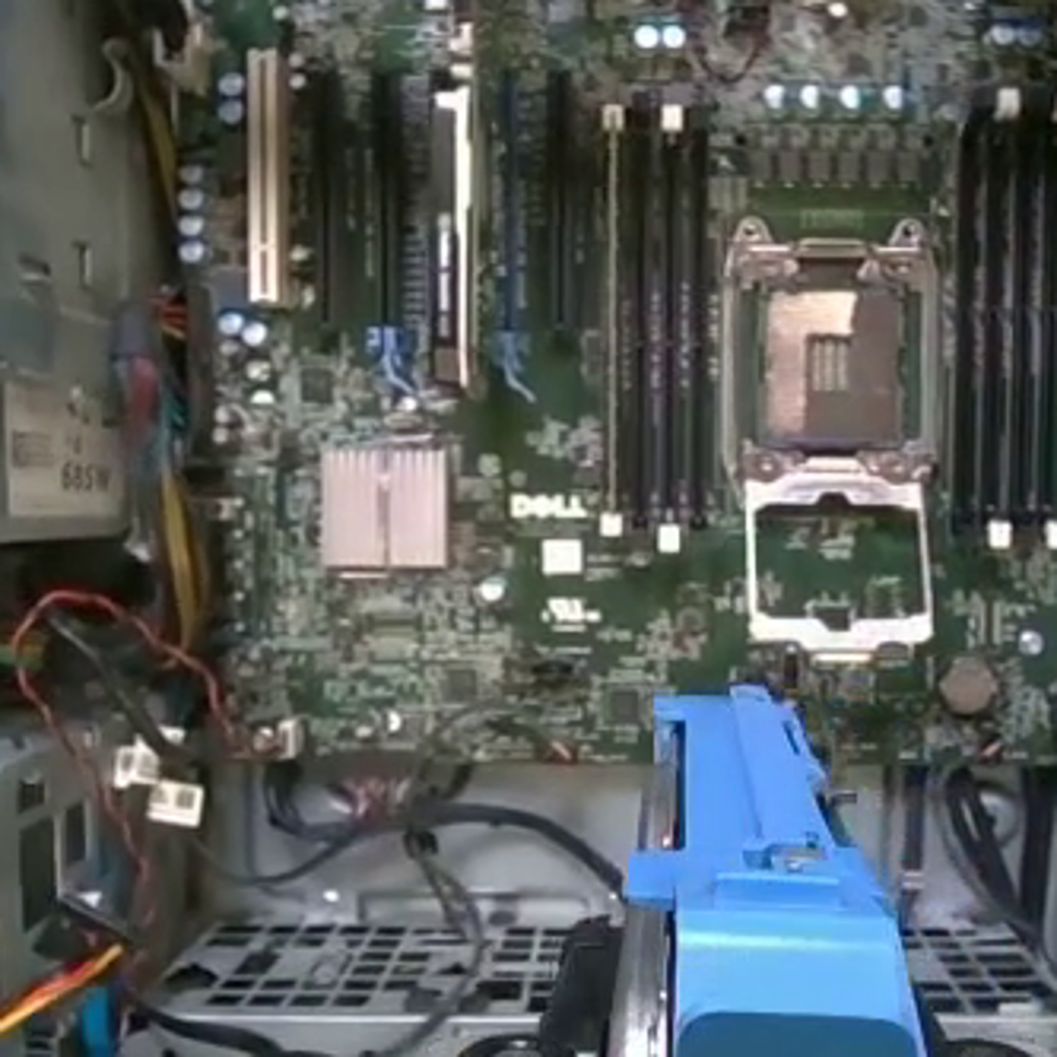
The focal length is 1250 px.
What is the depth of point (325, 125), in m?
0.43
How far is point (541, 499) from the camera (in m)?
0.45
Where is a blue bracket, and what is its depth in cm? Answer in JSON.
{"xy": [788, 944], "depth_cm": 10.1}
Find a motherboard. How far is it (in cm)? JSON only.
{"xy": [639, 280], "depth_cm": 43.8}
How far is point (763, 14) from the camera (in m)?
0.42
